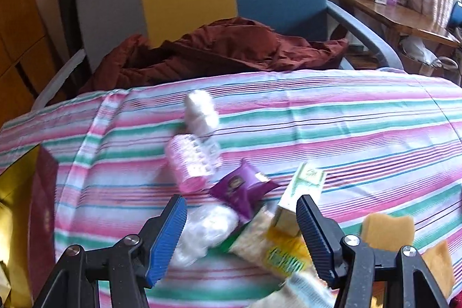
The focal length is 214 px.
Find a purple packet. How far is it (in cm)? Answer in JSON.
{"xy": [242, 186], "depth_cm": 20.6}
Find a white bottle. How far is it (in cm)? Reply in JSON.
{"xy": [200, 110], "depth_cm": 28.2}
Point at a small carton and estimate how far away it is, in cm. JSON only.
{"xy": [299, 186], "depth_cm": 18.9}
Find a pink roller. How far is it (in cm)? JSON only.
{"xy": [194, 165], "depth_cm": 22.7}
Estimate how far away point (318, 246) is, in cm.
8.0
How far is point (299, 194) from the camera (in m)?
0.18
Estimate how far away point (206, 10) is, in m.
0.72
